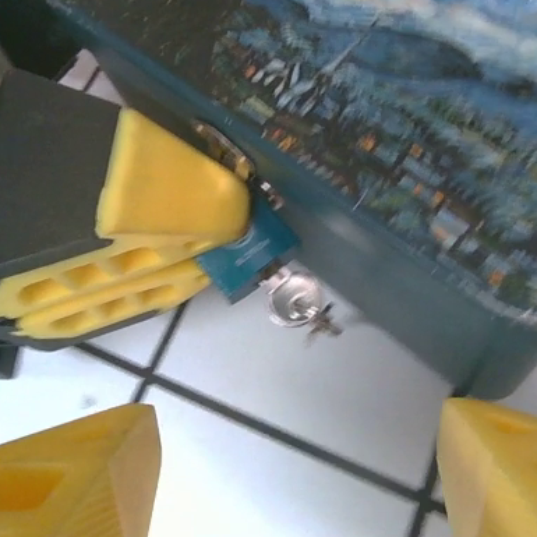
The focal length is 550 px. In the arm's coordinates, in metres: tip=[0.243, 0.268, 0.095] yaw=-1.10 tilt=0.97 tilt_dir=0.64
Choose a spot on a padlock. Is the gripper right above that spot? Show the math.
Padlock: at (254, 258)
Going straight down, the gripper lands at: (366, 469)
Error right in the image: about -0.016 m
Error up in the image: about 0.045 m
Image right, in the arm's axes = (cos(yaw), sin(yaw)) = (cos(-1.10), sin(-1.10)) = (0.454, -0.891)
Image up, in the arm's axes = (-sin(yaw), cos(yaw)) = (0.891, 0.454)
Move = error right * image right + error up * image up = -0.016 * (0.454, -0.891) + 0.045 * (0.891, 0.454) = (0.033, 0.035) m
Target = tip + move = (0.243, 0.268) + (0.033, 0.035) = (0.276, 0.303) m
Distance to move = sqrt(0.033^2 + 0.035^2) = 0.048 m
Lined up (within 0.02 m)? 0.048 >= 0.02, so no
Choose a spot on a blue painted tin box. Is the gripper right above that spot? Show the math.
Blue painted tin box: at (495, 70)
Going straight down, the gripper lands at: (366, 469)
Error right in the image: about 0.046 m
Error up in the image: about 0.073 m
Image right, in the arm's axes = (cos(yaw), sin(yaw)) = (cos(-1.10), sin(-1.10)) = (0.454, -0.891)
Image up, in the arm's axes = (-sin(yaw), cos(yaw)) = (0.891, 0.454)
Move = error right * image right + error up * image up = 0.046 * (0.454, -0.891) + 0.073 * (0.891, 0.454) = (0.086, -0.008) m
Target = tip + move = (0.243, 0.268) + (0.086, -0.008) = (0.329, 0.260) m
Distance to move = sqrt(0.086^2 + (-0.008)^2) = 0.086 m
Lined up (within 0.02 m)? 0.086 >= 0.02, so no
